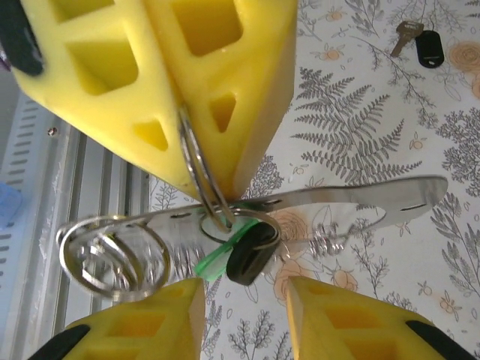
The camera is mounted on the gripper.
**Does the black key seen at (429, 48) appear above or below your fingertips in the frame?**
Above.

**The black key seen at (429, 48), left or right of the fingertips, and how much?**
187 mm right.

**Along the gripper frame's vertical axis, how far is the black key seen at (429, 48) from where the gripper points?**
68 mm up.

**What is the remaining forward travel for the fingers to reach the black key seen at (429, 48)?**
246 mm.

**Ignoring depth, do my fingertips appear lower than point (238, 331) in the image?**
No.

